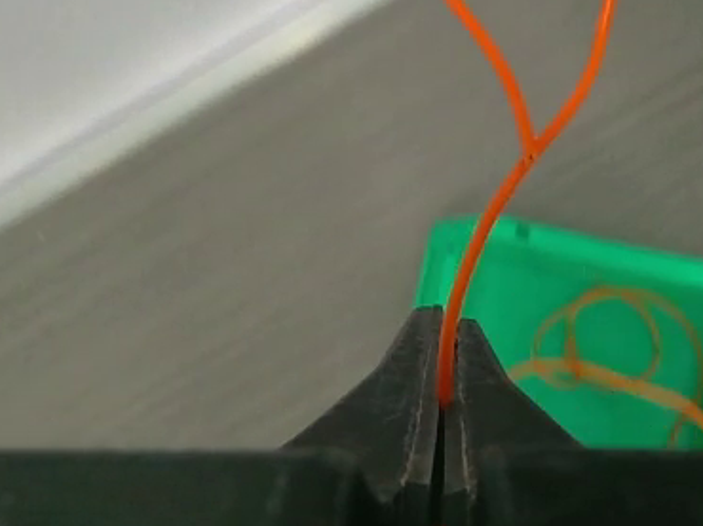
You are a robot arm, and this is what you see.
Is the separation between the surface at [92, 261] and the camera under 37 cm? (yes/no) No
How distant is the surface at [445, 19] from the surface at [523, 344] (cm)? Roughly 20.4 cm
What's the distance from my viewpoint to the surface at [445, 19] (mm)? Roughly 450 mm
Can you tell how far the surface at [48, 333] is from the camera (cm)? Roughly 50.3 cm
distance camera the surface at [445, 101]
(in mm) Roughly 440 mm
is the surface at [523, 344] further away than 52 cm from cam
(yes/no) No
